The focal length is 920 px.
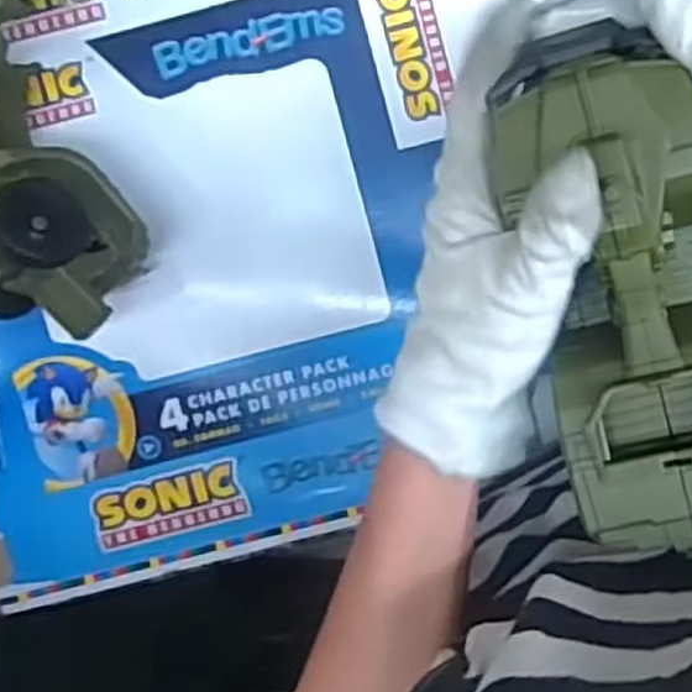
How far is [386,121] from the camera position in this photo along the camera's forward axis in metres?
0.517

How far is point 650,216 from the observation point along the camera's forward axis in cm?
30.6

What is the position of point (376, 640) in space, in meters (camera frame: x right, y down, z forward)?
(0.013, 0.109, 0.352)

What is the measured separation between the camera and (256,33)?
51.9cm

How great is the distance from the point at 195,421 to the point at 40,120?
190 millimetres

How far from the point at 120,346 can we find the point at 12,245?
0.108m

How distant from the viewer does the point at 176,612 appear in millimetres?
986

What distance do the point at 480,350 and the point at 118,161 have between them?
0.290 m

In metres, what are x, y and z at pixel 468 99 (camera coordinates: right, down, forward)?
(0.047, -0.092, 0.335)

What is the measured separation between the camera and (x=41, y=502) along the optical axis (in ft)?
1.895

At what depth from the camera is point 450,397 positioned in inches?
13.48

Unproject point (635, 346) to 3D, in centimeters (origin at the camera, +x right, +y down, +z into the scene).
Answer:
(10.5, 0.0, 32.0)

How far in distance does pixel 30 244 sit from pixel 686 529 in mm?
330

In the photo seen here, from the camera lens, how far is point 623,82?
30.8cm

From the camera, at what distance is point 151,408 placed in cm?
55.9

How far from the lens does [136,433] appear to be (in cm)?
56.3
